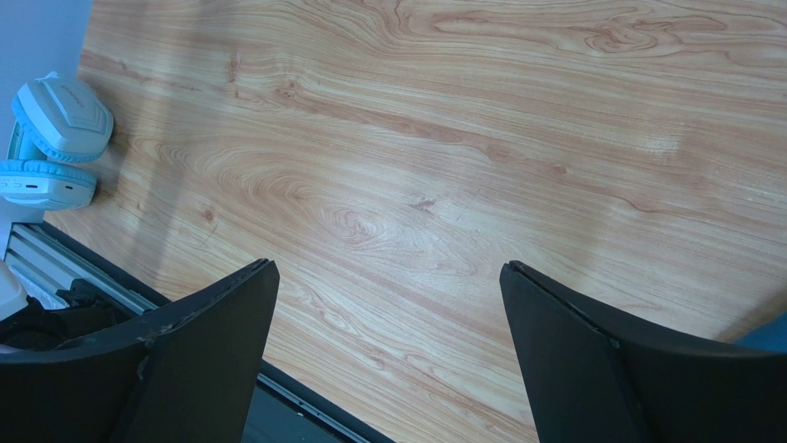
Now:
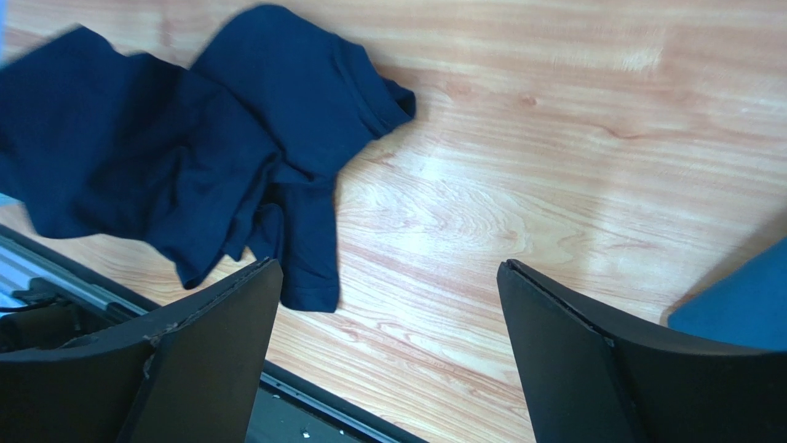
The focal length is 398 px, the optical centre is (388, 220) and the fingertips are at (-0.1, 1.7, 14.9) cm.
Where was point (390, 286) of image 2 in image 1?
[420, 321]
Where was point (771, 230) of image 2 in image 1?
[772, 306]
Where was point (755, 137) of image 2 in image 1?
[758, 223]
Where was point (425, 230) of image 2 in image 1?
[456, 273]
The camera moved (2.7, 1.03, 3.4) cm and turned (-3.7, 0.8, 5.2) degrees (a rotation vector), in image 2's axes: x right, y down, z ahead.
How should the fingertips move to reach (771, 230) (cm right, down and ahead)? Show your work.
Match in image 1: (772, 306)
Lens distortion: small
Corrected for the turn = (772, 306) rotated by (3.7, -0.8, -5.2) degrees = (763, 245)
Shift in y = 245 - 230 = 15 px
Pixels from centre = 245 - 220 = 25 px
Depth = (focal length * move down - pixels from centre * move ahead) / shift = (398 * 1.03 - 25 * 3.4) / 15 = (409.94 - 85) / 15 = 324.94 / 15 = 21.7 cm
Right of the camera ≈ 21.2 cm
Down from the camera ≈ 0.6 cm
Offset = (right, down, depth) - fingertips = (21.2, 0.6, 21.7) - (-0.1, 1.7, 14.9) = (21.3, -1.1, 6.8) cm
Would closing now pinch that exact spot? no
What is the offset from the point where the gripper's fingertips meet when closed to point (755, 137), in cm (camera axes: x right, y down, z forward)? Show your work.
Match in image 1: (758, 223)
Lens distortion: small
Corrected for the turn = (758, 223) rotated by (3.7, -0.8, -5.2) degrees = (747, 164)
Shift in y = 164 - 137 = 27 px
Pixels from centre = 164 - 220 = -56 px
Depth = (focal length * move down - pixels from centre * move ahead) / shift = (398 * 1.03 - (-56) * 3.4) / 27 = (409.94 - (-190.4)) / 27 = 600.34 / 27 = 22.2 cm
Right of the camera ≈ 20.7 cm
Down from the camera ≈ -4.7 cm
Offset = (right, down, depth) - fingertips = (20.7, -4.7, 22.2) - (-0.1, 1.7, 14.9) = (20.8, -6.4, 7.3) cm
Would closing now pinch that exact spot? no
